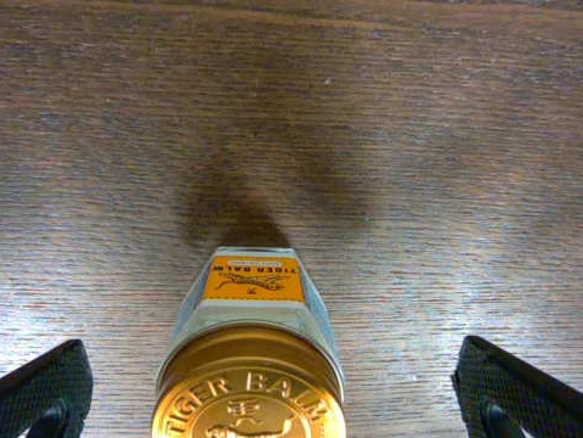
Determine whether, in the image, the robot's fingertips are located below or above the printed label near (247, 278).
Below.
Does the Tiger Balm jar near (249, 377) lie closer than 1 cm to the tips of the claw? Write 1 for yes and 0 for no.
0
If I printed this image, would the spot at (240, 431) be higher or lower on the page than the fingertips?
Lower.
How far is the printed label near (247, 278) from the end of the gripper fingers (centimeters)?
2 cm.
